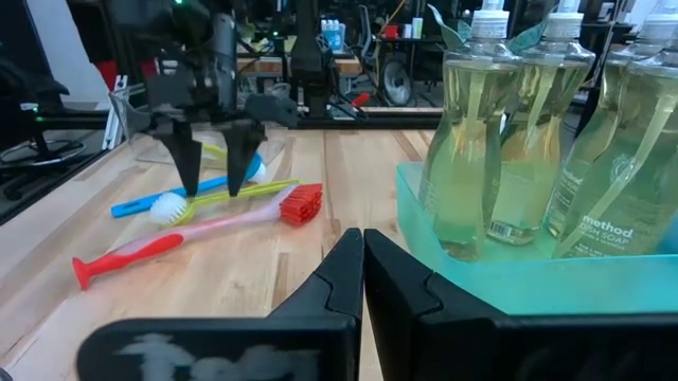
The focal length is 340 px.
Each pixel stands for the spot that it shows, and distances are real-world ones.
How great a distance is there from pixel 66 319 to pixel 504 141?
41.2cm

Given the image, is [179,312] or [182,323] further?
[179,312]

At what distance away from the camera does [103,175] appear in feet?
1.675

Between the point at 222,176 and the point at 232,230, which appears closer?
the point at 232,230

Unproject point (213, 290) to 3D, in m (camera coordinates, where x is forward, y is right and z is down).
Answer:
(0.308, -0.111, 0.089)

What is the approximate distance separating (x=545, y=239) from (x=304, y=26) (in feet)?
1.682

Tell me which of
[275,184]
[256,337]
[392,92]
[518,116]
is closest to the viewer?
[256,337]

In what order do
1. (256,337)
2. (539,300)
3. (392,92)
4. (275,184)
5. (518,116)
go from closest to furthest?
1. (256,337)
2. (539,300)
3. (518,116)
4. (275,184)
5. (392,92)

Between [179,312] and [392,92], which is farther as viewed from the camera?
[392,92]

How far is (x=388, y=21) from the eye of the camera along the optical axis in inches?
183.47

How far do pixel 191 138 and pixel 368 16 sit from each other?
484.4 cm

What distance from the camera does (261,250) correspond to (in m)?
0.361

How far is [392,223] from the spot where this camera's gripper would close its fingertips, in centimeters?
30.9

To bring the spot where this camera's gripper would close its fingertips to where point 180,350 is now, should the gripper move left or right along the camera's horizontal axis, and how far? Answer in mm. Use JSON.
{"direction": "left", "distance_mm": 26}

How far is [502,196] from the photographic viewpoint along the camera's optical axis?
336 mm

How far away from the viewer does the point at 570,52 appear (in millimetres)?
296

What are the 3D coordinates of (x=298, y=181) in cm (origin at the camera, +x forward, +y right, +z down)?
(47.3, -5.4, -1.3)

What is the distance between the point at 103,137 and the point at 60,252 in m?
0.385

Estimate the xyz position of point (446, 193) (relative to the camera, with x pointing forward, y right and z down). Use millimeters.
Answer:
(312, 98, 2)

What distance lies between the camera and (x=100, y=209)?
0.425 meters

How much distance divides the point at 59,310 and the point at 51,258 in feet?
0.281

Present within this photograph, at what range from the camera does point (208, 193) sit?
0.466m

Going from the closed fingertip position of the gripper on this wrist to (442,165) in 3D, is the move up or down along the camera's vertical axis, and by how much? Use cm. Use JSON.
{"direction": "up", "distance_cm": 4.2}

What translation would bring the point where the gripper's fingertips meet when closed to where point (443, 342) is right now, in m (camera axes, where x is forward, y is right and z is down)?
(-0.061, 0.004, 0.003)

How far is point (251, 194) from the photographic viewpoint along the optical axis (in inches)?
17.66

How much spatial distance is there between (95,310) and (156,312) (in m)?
0.051

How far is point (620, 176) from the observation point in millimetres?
268
